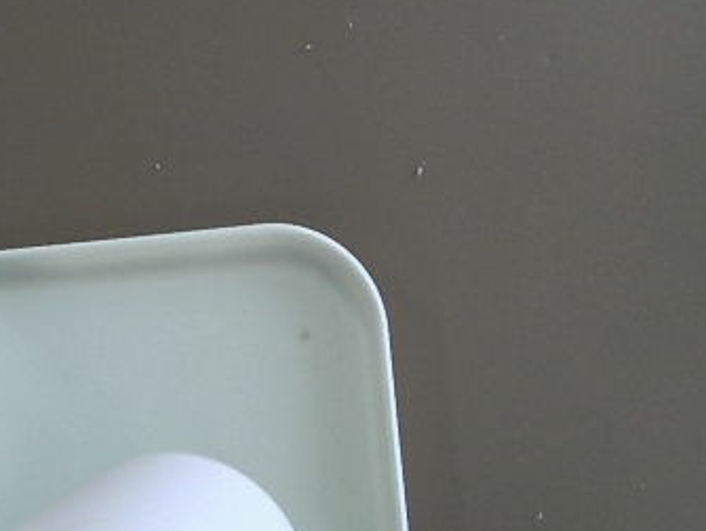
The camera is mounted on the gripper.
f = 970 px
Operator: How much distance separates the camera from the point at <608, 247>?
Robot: Estimated at 12.0in.
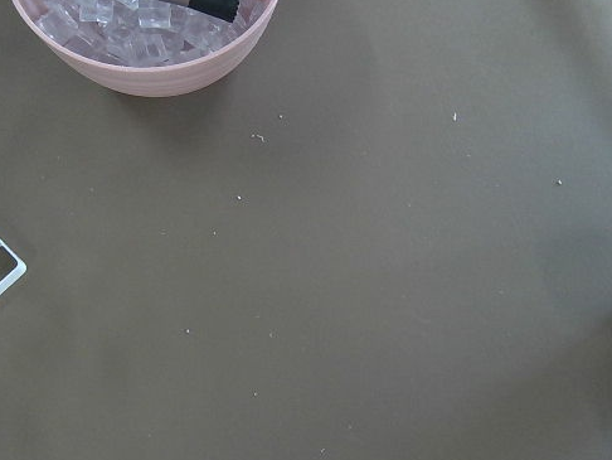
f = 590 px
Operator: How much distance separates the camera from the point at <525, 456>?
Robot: Estimated at 16.7in.
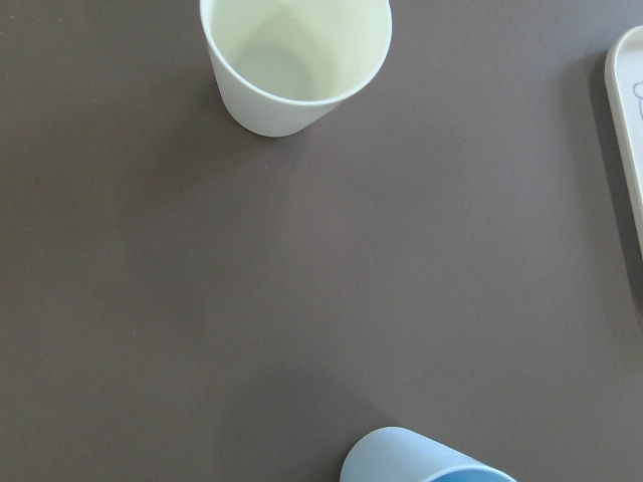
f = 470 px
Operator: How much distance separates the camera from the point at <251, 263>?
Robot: Estimated at 10.1in.
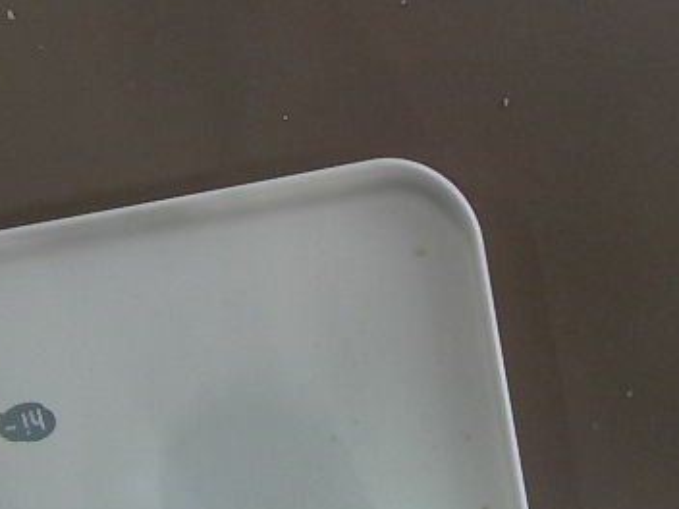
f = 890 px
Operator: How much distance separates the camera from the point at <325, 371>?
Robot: Estimated at 13.5in.
